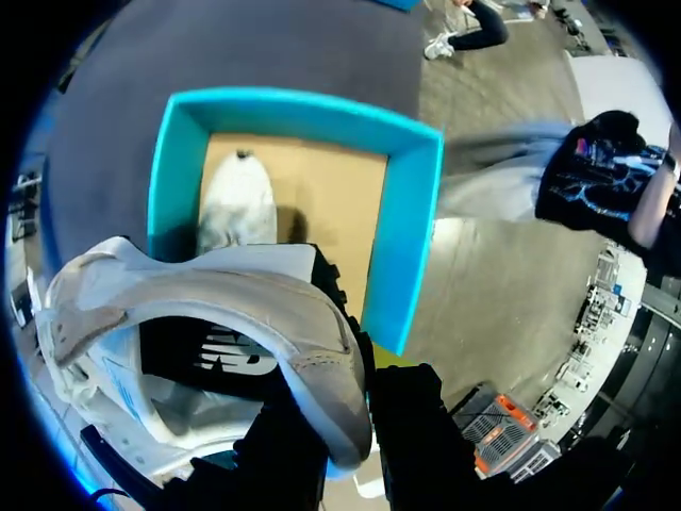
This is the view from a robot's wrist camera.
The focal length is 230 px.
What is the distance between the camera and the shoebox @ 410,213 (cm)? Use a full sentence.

The camera is separated from the shoebox @ 410,213 by 26.9 cm.

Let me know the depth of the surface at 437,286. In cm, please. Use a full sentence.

Seen from the camera, the surface at 437,286 lies at a depth of 147.1 cm.

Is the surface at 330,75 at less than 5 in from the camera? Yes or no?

no

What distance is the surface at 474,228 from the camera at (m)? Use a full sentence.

Measured from the camera, the surface at 474,228 is 1.438 m away.

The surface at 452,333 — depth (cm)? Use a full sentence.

From the lens, the surface at 452,333 is about 168.0 cm away.

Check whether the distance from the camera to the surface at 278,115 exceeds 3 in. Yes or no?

yes

